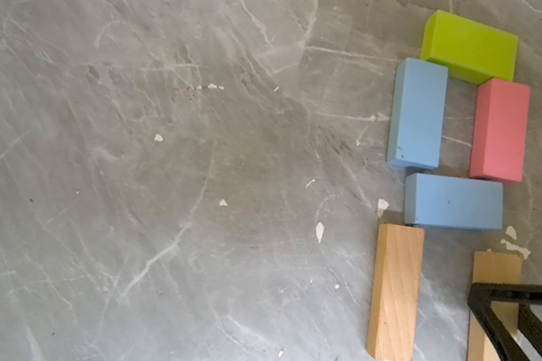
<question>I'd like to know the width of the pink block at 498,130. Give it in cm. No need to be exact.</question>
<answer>Something like 3 cm.</answer>
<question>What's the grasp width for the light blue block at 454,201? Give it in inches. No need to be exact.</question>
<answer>Probably around 1 in.</answer>
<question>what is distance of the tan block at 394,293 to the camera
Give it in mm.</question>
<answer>Around 203 mm.</answer>
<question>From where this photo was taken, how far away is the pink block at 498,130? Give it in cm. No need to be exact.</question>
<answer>The camera is 22 cm from the pink block at 498,130.</answer>
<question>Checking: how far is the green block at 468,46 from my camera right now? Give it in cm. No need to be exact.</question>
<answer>The camera is 22 cm from the green block at 468,46.</answer>
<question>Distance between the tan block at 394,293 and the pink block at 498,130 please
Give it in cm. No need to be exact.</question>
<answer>It's about 12 cm.</answer>
